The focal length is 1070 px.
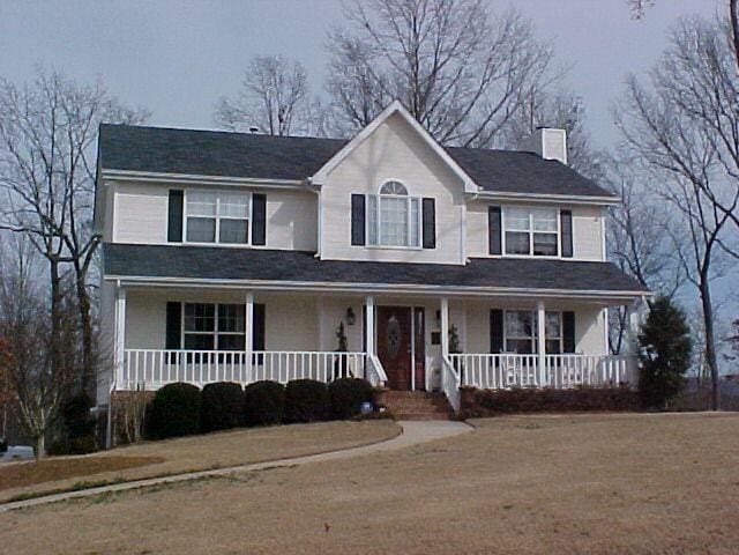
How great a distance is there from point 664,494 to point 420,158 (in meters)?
18.5

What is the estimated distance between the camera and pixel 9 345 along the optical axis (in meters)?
30.2

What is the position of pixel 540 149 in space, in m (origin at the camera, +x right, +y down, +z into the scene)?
(5.61, -4.17, 35.06)

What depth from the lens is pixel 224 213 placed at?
28.5 meters

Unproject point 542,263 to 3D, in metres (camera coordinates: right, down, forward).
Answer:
(4.85, -0.41, 30.16)

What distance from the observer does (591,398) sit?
27453mm

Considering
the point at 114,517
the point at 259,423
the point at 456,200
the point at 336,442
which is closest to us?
the point at 114,517

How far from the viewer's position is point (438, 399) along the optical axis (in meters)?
27.0

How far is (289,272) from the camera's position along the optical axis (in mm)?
27188

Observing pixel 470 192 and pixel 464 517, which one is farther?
pixel 470 192

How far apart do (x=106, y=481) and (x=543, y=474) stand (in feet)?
23.4

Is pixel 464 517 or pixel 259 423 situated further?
pixel 259 423

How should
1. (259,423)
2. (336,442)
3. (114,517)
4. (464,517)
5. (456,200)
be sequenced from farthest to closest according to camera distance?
(456,200) → (259,423) → (336,442) → (114,517) → (464,517)

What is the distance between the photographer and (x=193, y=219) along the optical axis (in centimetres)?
2817

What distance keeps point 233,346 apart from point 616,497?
1702 cm

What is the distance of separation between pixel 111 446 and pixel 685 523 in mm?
17055

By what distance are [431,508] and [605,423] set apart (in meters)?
10.7

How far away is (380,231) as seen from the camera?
28844 mm

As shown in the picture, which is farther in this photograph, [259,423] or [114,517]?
[259,423]

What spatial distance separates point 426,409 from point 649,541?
54.6ft

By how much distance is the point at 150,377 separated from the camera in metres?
25.9

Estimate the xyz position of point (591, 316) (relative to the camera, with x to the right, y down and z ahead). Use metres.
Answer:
(6.29, 1.09, 30.34)

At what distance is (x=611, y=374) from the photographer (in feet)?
92.5
